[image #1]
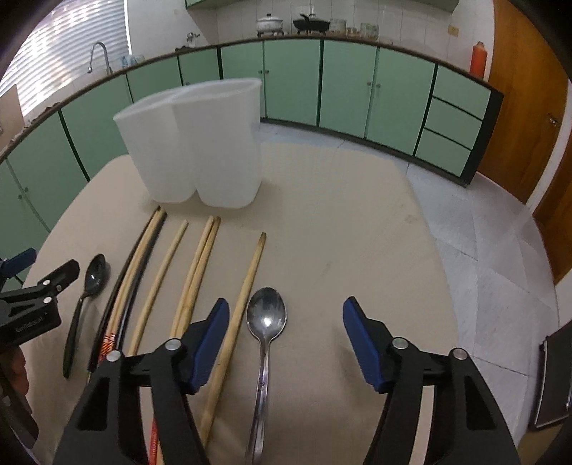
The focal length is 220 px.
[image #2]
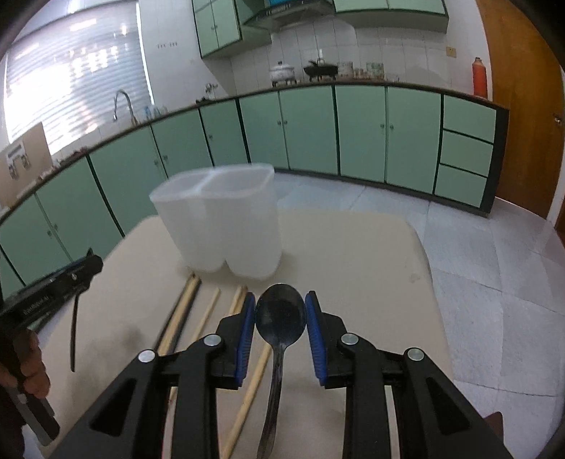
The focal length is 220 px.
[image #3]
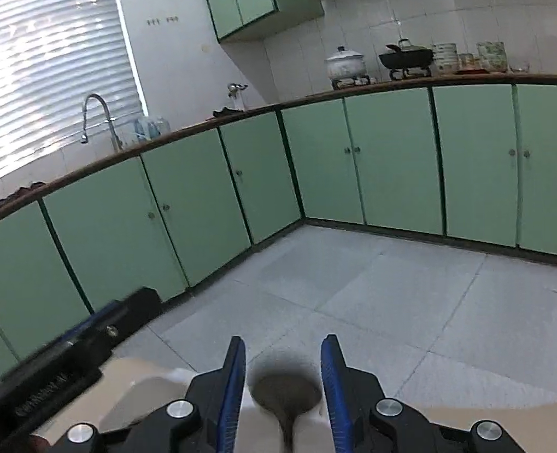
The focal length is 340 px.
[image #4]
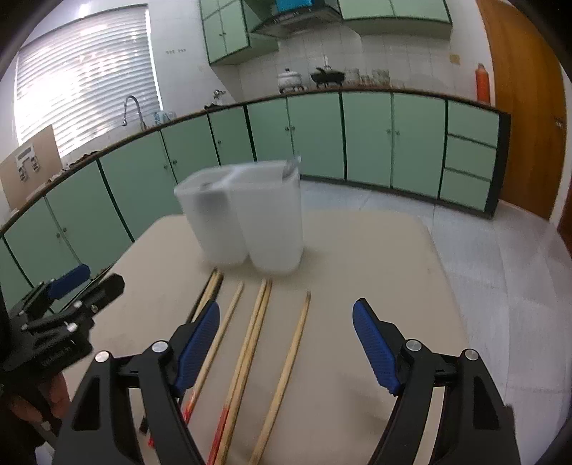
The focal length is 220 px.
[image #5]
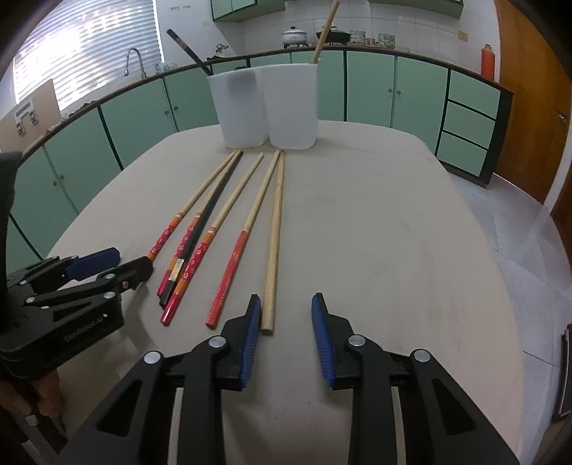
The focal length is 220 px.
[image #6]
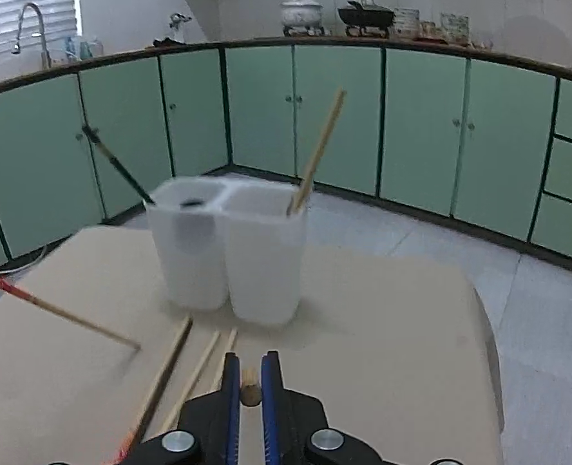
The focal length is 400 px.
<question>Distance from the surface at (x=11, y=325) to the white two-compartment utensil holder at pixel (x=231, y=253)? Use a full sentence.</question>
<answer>A string stretched from the white two-compartment utensil holder at pixel (x=231, y=253) to the surface at (x=11, y=325) would measure 11.1in.</answer>
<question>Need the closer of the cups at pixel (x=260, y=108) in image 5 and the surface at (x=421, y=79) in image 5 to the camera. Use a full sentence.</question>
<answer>Of the surface at (x=421, y=79) in image 5 and the cups at pixel (x=260, y=108) in image 5, the one nearer the lens is the cups at pixel (x=260, y=108) in image 5.</answer>
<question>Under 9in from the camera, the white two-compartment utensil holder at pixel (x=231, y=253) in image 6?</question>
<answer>no</answer>
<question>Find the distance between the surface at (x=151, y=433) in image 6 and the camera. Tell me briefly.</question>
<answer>The surface at (x=151, y=433) in image 6 sits 10.5in from the camera.</answer>
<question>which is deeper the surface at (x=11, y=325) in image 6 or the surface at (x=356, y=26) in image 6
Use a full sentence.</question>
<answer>When the surface at (x=11, y=325) in image 6 and the surface at (x=356, y=26) in image 6 are compared by camera distance, the farther is the surface at (x=356, y=26) in image 6.</answer>
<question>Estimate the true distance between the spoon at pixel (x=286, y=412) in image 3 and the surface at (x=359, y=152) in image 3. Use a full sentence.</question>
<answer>The spoon at pixel (x=286, y=412) in image 3 and the surface at (x=359, y=152) in image 3 are 65.2in apart.</answer>
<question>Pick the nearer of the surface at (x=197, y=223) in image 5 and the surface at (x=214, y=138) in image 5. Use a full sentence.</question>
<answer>Looking at the surface at (x=197, y=223) in image 5 and the surface at (x=214, y=138) in image 5, what sits nearer the lens is the surface at (x=197, y=223) in image 5.</answer>
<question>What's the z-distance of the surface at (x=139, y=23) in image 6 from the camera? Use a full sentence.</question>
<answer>The picture puts the surface at (x=139, y=23) in image 6 at a depth of 82.3in.</answer>
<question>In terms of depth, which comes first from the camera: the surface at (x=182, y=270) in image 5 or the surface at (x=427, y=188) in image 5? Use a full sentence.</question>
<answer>Of the surface at (x=182, y=270) in image 5 and the surface at (x=427, y=188) in image 5, the lower depth value goes to the surface at (x=182, y=270) in image 5.</answer>
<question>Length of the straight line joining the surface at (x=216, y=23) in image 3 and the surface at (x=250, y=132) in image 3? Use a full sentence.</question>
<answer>Measured in 3D, the distance from the surface at (x=216, y=23) in image 3 to the surface at (x=250, y=132) in image 3 is 41.2in.</answer>
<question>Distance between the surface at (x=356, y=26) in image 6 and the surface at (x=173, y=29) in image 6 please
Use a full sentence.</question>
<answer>The vector from the surface at (x=356, y=26) in image 6 to the surface at (x=173, y=29) in image 6 has a length of 45.9in.</answer>
